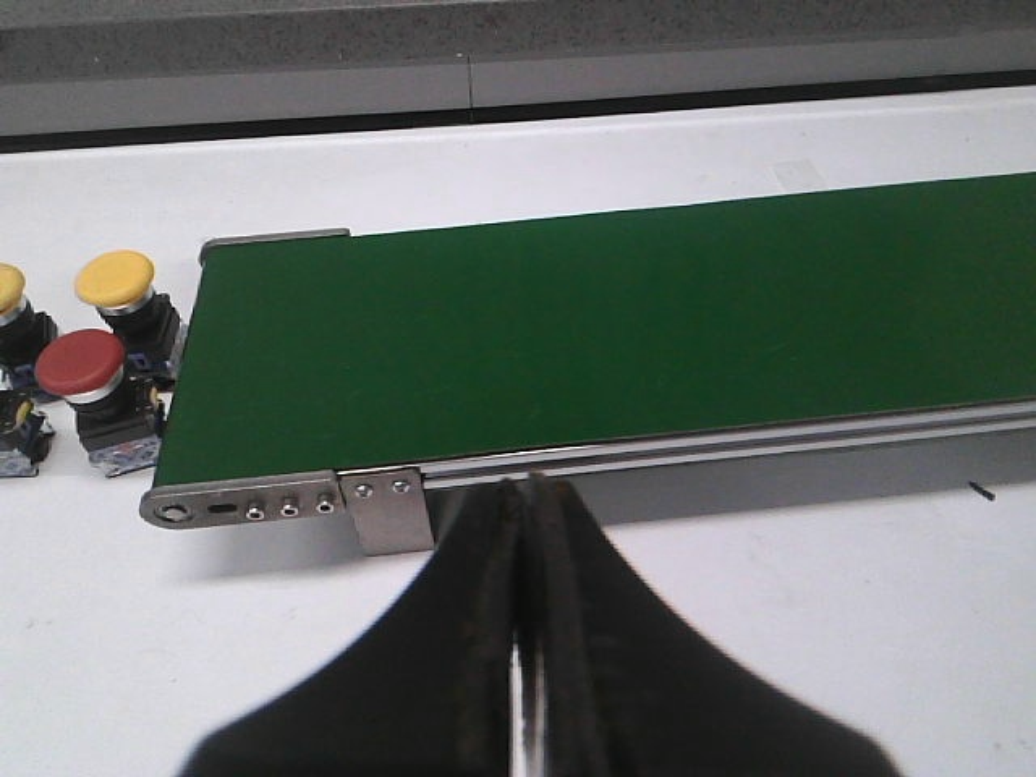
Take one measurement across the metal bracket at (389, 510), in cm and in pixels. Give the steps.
True span ≈ 3.3 cm
Endpoints: (352, 515), (426, 506)
Apparent span = √((426 - 352)² + (515 - 506)²) = 75 px
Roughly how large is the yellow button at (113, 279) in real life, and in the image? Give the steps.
True span ≈ 3.8 cm
Endpoints: (76, 279), (152, 279)
Apparent span = 152 - 76 = 76 px
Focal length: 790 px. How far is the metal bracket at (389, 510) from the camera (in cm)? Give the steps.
Depth = focal length · true span / apparent span = 790 · 3.3 / 75 = 34.8 cm
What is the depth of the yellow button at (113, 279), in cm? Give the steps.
Depth = focal length · true span / apparent span = 790 · 3.8 / 76 = 39.5 cm
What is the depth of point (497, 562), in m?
0.092
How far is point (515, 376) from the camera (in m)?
0.362
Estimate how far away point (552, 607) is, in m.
0.081
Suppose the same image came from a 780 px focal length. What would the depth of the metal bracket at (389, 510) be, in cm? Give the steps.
Depth = focal length · true span / apparent span = 780 · 3.3 / 75 = 34.3 cm
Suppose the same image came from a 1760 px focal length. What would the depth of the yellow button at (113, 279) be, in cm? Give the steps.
Depth = focal length · true span / apparent span = 1760 · 3.8 / 76 = 88.0 cm
